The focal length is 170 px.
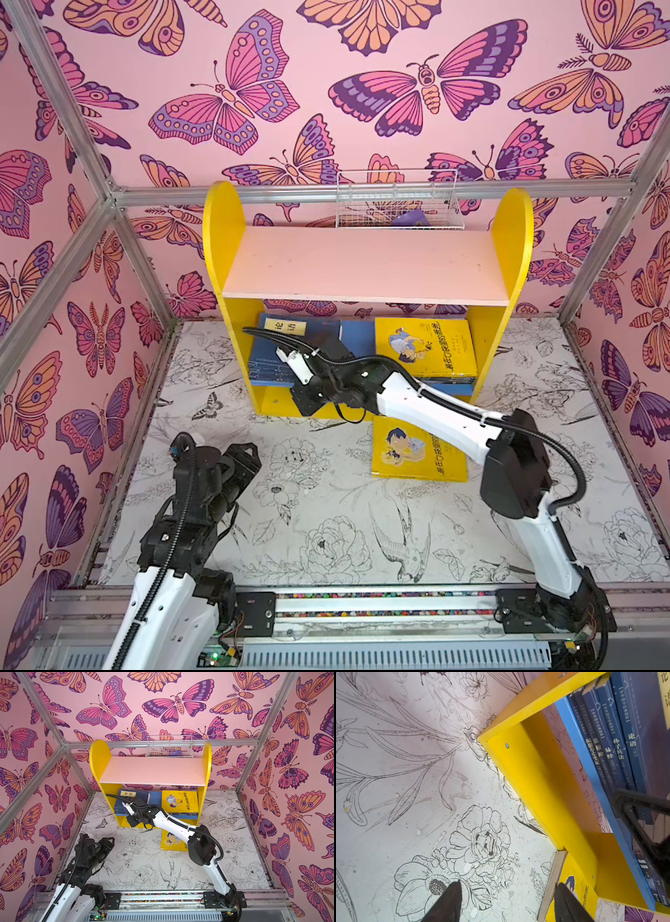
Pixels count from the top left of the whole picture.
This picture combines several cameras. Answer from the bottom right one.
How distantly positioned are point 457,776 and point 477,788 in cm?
3.5

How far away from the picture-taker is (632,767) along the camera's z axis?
0.191m

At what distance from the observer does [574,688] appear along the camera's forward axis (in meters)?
0.165

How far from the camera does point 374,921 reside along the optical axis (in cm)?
16.9

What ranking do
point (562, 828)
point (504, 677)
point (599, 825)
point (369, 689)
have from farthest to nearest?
1. point (599, 825)
2. point (562, 828)
3. point (504, 677)
4. point (369, 689)

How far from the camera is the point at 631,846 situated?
0.982 feet

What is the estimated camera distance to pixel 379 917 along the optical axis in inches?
6.76

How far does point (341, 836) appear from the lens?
0.523ft

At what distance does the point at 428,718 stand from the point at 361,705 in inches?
2.64

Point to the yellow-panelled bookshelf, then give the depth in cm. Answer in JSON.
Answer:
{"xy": [537, 782], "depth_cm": 35.6}

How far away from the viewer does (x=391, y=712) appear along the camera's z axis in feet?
0.647

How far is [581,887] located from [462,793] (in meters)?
0.368

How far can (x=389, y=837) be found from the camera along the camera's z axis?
0.601ft

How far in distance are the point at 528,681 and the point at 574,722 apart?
27.9cm

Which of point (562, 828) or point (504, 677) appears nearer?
point (504, 677)

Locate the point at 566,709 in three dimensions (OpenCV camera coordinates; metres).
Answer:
(0.068, -0.088, 0.183)

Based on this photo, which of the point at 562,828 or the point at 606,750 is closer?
the point at 606,750

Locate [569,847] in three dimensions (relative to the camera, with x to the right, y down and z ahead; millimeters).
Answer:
(159, 114, 416)
